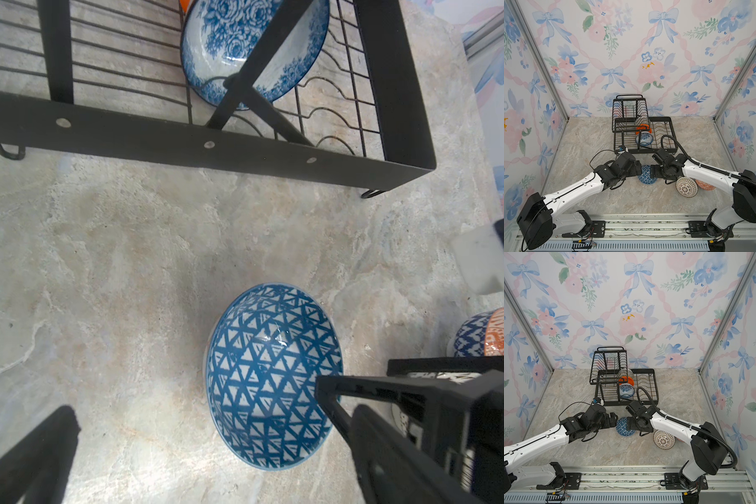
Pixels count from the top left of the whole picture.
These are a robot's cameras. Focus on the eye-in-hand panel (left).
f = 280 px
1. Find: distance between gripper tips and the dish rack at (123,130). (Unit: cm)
about 16.8 centimeters
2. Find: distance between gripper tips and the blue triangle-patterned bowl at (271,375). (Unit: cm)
about 16.7 centimeters
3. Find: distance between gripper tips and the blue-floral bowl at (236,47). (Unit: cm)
about 29.7 centimeters
